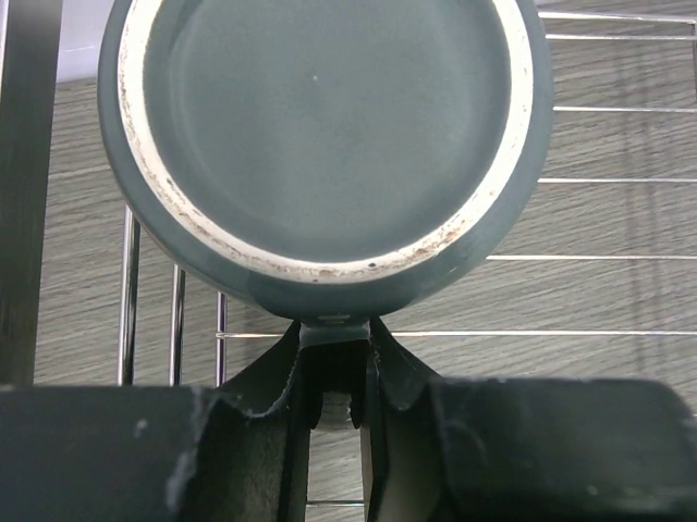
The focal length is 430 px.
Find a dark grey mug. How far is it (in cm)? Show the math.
Pixel: (328, 157)
Endpoints: (111, 163), (542, 163)
Apparent span = 542 - 111 = 431 px
Physical span ≈ 8.8 cm
Depth = focal length × physical span / apparent span = 430 × 8.8 / 431 = 8.8 cm
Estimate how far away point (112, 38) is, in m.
0.09
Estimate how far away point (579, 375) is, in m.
0.19
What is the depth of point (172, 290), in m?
0.18
